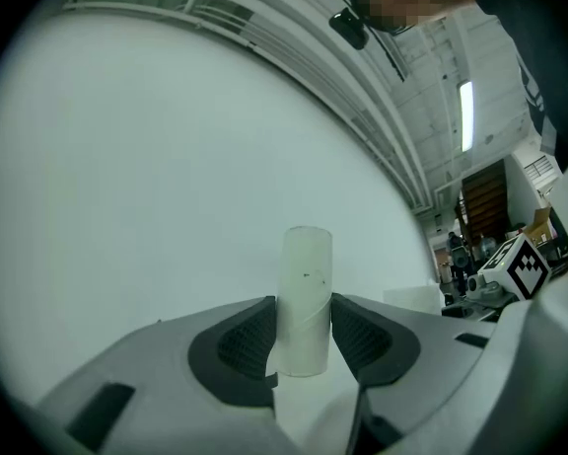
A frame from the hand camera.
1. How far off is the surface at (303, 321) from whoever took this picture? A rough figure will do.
4 in.
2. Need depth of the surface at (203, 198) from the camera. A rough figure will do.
11 in.
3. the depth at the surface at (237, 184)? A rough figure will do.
13 in.
